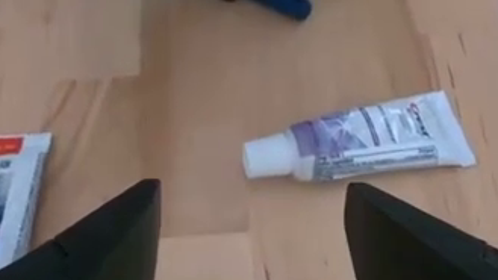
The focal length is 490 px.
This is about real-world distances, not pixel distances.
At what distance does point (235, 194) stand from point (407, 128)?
0.079m

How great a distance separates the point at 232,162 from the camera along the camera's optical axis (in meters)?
0.218

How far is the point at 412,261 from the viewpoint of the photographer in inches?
3.08

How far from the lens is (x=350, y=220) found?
0.106 meters

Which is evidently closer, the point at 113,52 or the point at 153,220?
the point at 153,220

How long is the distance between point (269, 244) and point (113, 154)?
7.9 cm

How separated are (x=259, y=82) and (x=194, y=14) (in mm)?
52

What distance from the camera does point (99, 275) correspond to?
0.221 ft

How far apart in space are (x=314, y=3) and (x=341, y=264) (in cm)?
13.0

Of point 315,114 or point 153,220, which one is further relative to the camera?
point 315,114

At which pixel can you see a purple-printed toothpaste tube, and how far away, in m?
[358,137], 0.206 m

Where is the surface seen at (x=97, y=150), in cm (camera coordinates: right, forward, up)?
(-6.8, 21.8, -0.5)

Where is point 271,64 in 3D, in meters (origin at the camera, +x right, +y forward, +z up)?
(0.011, 0.238, 0.037)

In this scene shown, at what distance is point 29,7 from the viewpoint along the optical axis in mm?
246

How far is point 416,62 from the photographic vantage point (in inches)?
9.50

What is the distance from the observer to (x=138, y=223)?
8.5 centimetres

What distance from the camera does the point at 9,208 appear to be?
7.53 inches

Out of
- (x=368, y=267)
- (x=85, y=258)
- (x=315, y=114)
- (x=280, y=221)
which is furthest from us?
(x=315, y=114)
